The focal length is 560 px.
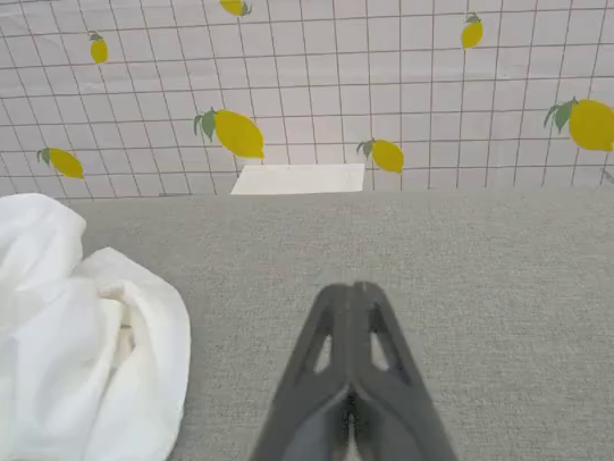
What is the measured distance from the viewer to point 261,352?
317mm

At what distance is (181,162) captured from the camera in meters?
1.057

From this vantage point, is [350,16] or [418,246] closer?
[418,246]

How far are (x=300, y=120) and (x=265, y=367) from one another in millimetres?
724

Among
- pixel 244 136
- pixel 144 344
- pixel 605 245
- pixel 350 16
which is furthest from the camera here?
pixel 244 136

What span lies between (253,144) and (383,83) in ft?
0.833

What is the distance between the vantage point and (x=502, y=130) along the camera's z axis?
0.937m

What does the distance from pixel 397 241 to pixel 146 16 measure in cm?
69.7

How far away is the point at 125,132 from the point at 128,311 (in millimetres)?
798

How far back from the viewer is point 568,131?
0.923 m

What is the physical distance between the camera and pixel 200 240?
43.2 centimetres

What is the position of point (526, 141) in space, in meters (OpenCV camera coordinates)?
(0.368, -0.152, 0.942)

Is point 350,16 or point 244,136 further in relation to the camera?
point 244,136

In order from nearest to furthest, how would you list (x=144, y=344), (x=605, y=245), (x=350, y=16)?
1. (x=144, y=344)
2. (x=605, y=245)
3. (x=350, y=16)

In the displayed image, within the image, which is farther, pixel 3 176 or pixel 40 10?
pixel 3 176

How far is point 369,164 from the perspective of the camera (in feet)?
3.308

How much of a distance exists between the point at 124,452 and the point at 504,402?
0.181 meters

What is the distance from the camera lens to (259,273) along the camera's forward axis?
0.385 m

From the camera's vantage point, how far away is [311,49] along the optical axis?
2.990 ft

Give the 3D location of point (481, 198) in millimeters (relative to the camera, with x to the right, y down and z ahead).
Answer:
(138, -26, 444)

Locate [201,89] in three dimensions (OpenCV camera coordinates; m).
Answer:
(-0.180, -0.240, 0.971)

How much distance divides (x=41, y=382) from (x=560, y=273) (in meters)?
0.299

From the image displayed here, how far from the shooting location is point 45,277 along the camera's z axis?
0.949 ft
